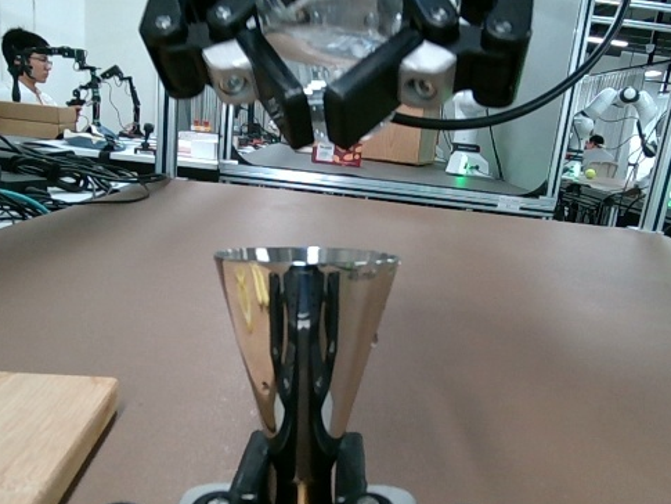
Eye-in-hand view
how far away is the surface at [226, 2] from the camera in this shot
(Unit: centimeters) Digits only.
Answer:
22.3
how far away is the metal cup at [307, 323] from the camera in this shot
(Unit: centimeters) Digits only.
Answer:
11.0
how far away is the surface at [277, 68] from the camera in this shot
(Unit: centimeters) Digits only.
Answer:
21.4
